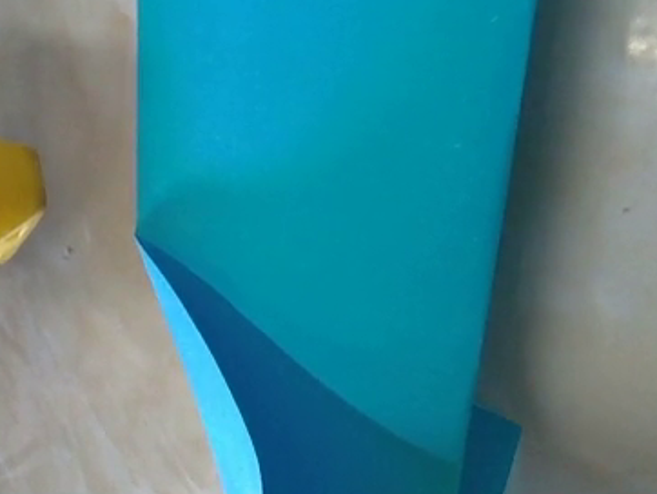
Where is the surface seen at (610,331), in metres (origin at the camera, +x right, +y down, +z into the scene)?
(0.033, 0.010, 0.088)

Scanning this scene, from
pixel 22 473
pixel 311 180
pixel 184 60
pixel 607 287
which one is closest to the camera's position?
pixel 607 287

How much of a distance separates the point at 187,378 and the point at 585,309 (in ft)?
0.32

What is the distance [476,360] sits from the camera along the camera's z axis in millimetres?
97

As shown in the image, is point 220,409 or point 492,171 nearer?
point 492,171

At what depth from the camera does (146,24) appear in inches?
5.61

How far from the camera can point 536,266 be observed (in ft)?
0.30

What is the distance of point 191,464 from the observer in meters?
0.17

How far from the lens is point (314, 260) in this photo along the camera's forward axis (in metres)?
0.11

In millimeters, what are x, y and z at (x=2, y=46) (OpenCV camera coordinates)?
(-97, -60, 206)

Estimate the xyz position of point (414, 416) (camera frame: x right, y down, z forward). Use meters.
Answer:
(0.012, 0.025, 0.104)

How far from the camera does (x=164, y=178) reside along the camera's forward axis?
144 mm

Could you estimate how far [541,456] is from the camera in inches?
3.83

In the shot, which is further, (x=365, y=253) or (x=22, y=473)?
(x=22, y=473)

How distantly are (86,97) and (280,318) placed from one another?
0.09m

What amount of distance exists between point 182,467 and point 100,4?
11.2 centimetres

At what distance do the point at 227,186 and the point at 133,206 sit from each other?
0.05m

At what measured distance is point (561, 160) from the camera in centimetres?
8.8

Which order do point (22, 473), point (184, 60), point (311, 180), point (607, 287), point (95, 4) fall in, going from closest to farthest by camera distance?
1. point (607, 287)
2. point (311, 180)
3. point (184, 60)
4. point (95, 4)
5. point (22, 473)

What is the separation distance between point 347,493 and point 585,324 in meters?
0.04

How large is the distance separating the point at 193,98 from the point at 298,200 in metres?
0.03

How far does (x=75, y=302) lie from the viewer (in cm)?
20.1
